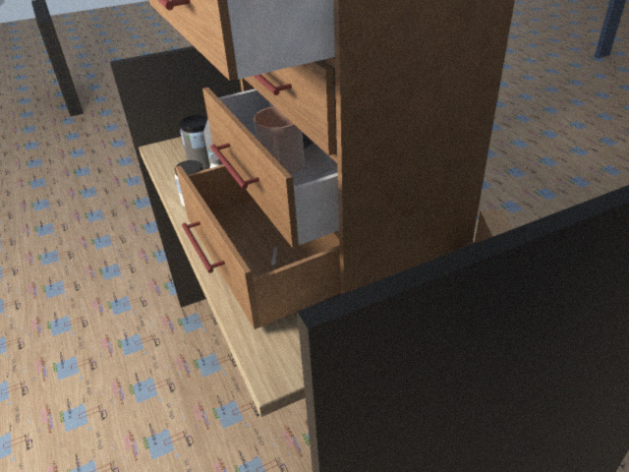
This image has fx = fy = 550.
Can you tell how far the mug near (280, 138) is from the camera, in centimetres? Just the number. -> 104.7
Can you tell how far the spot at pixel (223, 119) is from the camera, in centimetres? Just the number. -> 104.7
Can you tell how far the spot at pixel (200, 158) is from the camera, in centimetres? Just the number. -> 139.8
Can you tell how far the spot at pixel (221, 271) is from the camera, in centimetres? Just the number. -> 109.9
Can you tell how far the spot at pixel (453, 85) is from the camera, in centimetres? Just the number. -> 87.0
